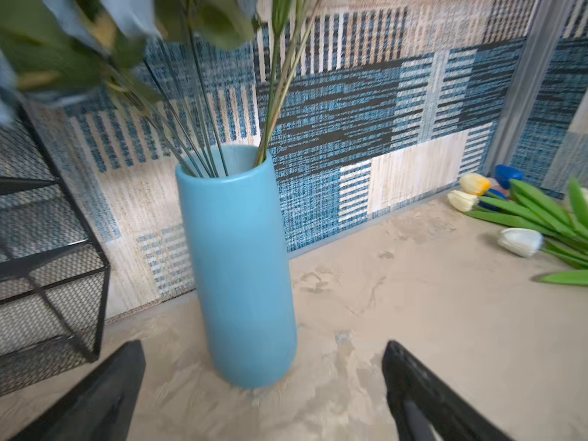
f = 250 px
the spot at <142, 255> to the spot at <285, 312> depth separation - 9.2 cm
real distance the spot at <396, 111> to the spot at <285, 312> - 38.4 cm
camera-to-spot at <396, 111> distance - 45.3 cm
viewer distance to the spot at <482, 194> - 49.0 cm
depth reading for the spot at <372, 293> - 35.7 cm
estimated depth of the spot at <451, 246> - 43.2 cm
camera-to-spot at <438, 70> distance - 46.0 cm
